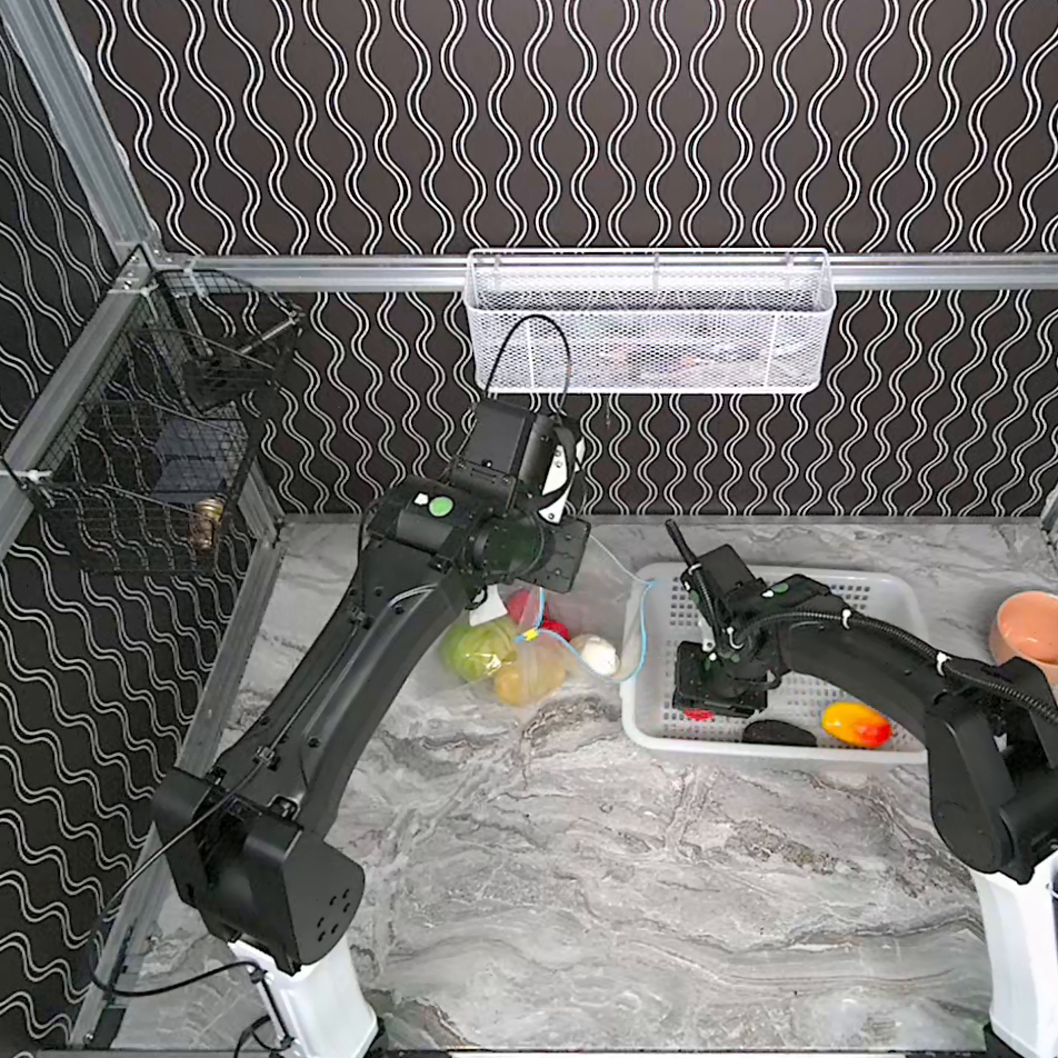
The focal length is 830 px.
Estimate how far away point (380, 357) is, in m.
1.067
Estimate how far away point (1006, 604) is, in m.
1.033
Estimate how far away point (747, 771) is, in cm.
97.5
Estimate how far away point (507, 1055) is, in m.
0.794
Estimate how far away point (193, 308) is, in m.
0.995
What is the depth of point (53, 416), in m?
0.764
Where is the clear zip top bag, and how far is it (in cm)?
(558, 637), 81.6 cm
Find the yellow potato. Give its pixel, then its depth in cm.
(536, 660), 78.6 cm
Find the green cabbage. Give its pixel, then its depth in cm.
(469, 652), 99.6 cm
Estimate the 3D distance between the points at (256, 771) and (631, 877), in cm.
52.8
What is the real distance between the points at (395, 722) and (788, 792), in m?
0.479
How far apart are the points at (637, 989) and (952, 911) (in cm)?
34.2
